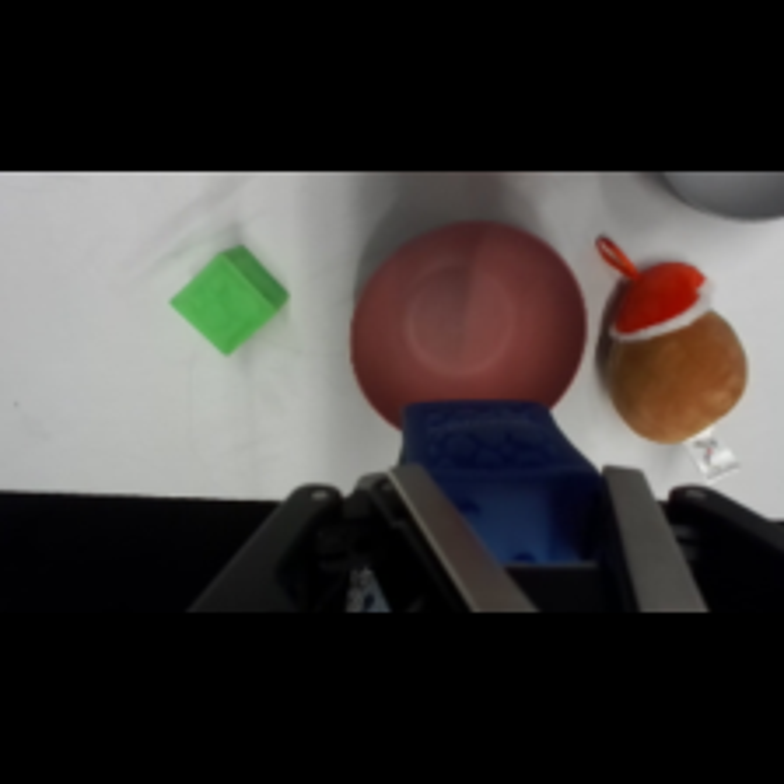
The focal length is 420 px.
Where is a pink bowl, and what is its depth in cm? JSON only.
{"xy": [467, 313], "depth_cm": 36.1}
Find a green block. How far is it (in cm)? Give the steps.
Location: (232, 299)
Opposite edges: (202, 327), (263, 270)
Size in the image = sqrt((263 - 202)**2 + (327 - 270)**2) = 83 px
True size ~ 6.4 cm
Distance from the camera = focal length * true size / size in the image = 420 * 6.4 / 83 = 32.4 cm
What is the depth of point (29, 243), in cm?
33.9
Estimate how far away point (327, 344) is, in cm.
37.6
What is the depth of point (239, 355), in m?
0.38
